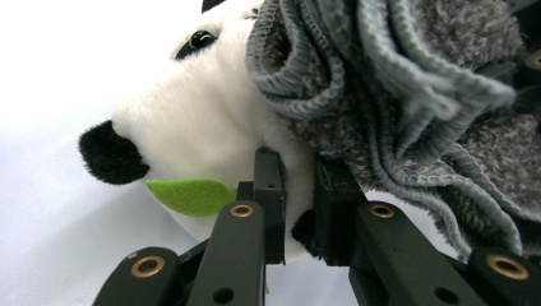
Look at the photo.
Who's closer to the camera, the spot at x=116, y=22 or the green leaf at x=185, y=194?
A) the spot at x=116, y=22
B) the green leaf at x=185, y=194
B
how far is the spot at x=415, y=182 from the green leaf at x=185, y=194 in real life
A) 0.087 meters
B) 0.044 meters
A
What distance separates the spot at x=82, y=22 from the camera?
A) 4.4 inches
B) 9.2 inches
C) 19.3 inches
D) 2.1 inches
B
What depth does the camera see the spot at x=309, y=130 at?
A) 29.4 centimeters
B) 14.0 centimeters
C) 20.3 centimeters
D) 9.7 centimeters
D
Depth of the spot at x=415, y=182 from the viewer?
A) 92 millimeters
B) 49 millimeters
A
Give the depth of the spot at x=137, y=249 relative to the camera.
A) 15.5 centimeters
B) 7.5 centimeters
A
